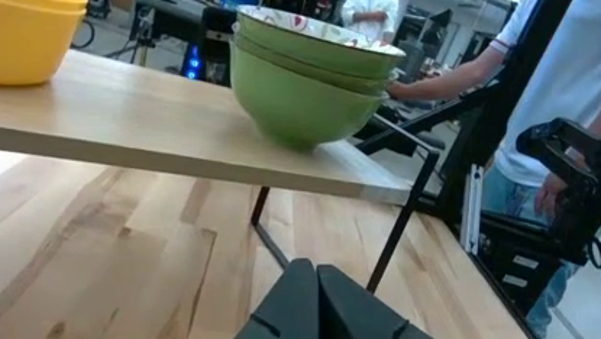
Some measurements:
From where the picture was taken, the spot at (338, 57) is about 283 mm away.
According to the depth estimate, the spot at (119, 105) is 291 mm from the camera.
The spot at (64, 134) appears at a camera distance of 226 mm.
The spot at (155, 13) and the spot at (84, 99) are 886 mm apart.
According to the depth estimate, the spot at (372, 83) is 301 mm from the camera.
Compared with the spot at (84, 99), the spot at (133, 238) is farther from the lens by 142 mm.
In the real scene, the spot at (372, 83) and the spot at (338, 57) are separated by 32 mm, point to point.
